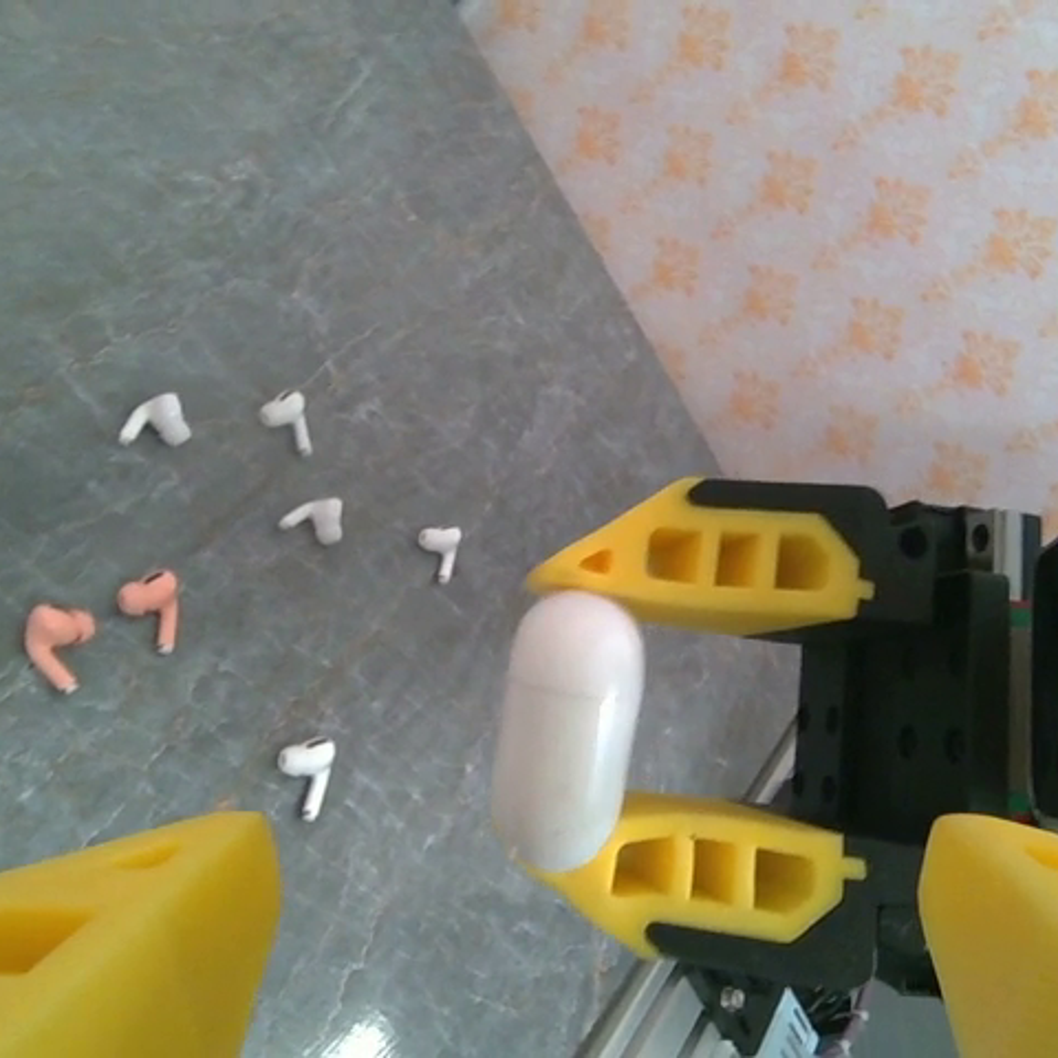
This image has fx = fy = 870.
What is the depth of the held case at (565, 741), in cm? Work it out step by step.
Real size: about 4.4 cm
Opposite edges: (545, 871), (588, 595)
Size in the image = sqrt((588 - 545)^2 + (871 - 595)^2) = 279 px
Distance from the camera = focal length * real size / size in the image = 870 * 4.4 / 279 = 13.7 cm
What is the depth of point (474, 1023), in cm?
37.8
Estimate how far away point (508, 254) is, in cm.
66.0
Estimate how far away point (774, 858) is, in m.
0.158
